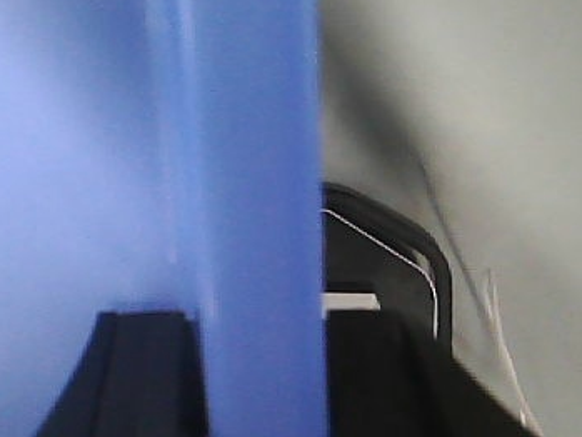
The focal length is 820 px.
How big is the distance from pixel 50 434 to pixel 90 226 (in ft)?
0.212

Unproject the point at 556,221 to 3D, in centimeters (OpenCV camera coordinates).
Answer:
(29.9, 0.2, 94.3)

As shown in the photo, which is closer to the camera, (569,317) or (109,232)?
(109,232)

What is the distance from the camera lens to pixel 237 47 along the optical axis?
0.242ft

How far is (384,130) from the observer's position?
98.2 centimetres

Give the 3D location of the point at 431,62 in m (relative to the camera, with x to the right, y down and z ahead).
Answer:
(0.162, -0.181, 0.936)

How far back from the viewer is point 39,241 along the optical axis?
0.147 m

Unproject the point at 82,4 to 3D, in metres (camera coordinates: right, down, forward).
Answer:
(-0.035, -0.036, 0.134)

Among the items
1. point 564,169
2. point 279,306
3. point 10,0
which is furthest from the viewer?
point 564,169

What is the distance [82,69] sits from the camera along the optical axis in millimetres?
139

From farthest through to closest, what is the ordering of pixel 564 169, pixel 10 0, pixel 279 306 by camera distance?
pixel 564 169, pixel 10 0, pixel 279 306

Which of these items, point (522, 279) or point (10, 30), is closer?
point (10, 30)

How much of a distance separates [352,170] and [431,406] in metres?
1.035

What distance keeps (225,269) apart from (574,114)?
909 mm

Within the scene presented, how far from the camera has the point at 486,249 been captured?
3.185 ft

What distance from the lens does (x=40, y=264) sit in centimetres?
14.8

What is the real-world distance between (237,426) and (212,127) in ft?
0.113

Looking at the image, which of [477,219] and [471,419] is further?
[477,219]

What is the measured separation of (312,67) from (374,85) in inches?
36.11

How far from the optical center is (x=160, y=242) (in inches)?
5.89

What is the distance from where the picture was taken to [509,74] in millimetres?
922

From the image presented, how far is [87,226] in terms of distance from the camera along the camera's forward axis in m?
0.147
